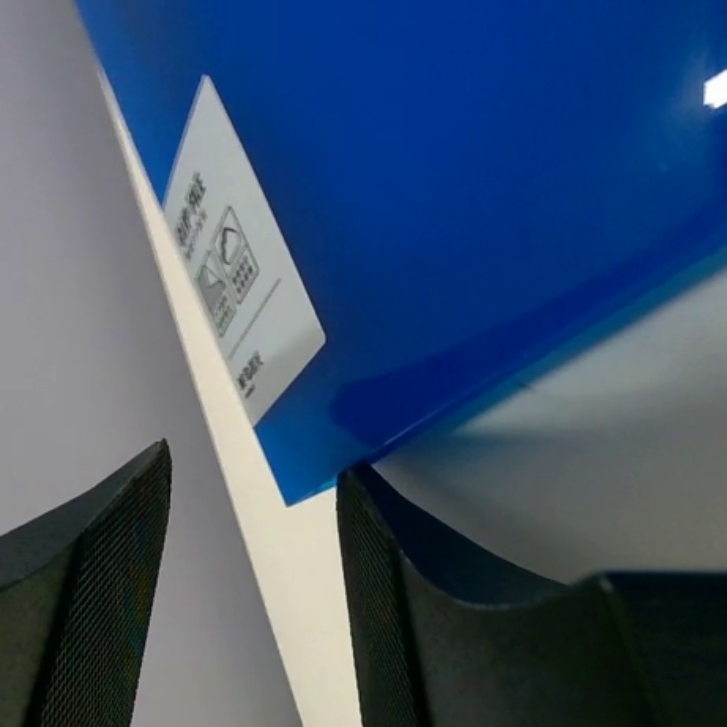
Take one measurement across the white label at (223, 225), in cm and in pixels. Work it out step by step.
True size ≈ 7.7 cm
Edge pixels: (185, 133), (290, 383)
Size in pixels = √((290 − 185)² + (383 − 133)²) = 271 px
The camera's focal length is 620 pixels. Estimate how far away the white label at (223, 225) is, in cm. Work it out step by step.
Distance from the camera = focal length × true size / size in pixels = 620 × 7.7 / 271 = 17.6 cm
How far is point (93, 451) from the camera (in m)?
0.282
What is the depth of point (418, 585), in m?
0.069
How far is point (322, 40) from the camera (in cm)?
11.5
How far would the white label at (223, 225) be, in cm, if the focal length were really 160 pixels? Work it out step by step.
Distance from the camera = focal length × true size / size in pixels = 160 × 7.7 / 271 = 4.5 cm
